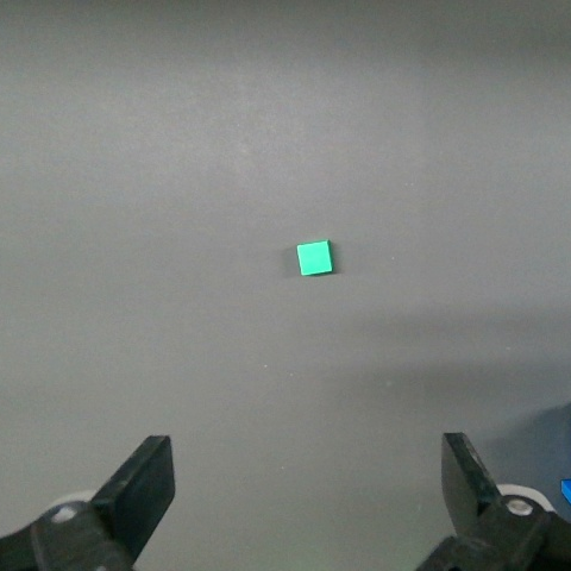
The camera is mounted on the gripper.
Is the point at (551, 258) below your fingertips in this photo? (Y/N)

N.

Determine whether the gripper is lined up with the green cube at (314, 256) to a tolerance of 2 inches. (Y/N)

N

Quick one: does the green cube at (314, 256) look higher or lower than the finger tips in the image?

Higher.

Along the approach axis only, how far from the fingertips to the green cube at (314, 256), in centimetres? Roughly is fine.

38 centimetres.

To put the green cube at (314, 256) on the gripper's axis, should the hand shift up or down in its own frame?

Up.

